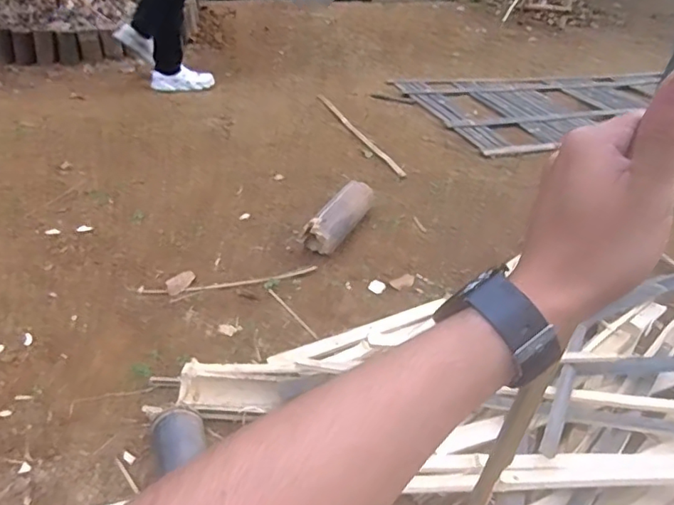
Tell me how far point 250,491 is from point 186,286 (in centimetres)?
123.1

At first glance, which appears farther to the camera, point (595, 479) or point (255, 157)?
point (255, 157)

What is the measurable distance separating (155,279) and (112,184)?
1.821 ft

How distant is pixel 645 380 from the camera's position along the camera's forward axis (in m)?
1.172

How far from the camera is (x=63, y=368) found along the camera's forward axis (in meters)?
1.133

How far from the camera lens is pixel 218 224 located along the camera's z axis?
64.73 inches

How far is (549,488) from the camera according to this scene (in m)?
0.942

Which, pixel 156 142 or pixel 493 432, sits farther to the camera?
pixel 156 142

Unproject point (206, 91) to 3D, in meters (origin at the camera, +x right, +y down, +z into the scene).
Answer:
(-0.587, -0.727, 2.479)

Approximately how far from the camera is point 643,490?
979mm

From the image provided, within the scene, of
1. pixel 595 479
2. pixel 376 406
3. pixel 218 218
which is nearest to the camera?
pixel 376 406

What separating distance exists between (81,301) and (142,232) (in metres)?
0.325

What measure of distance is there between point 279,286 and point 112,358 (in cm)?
44.4

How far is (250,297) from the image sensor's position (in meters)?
1.394

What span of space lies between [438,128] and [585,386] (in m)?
1.565

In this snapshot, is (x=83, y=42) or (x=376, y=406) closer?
(x=376, y=406)

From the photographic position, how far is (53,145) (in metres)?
1.936

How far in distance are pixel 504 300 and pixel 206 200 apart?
5.112 ft

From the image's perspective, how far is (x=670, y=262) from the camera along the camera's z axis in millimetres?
1743

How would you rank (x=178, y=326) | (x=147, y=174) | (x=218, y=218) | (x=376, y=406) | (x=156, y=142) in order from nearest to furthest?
(x=376, y=406)
(x=178, y=326)
(x=218, y=218)
(x=147, y=174)
(x=156, y=142)

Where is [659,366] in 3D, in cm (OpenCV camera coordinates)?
(69.0, 24.4, 117.7)

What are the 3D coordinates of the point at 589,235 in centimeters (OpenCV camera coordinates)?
(12.0, -0.8, 26.0)

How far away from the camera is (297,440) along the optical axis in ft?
0.736
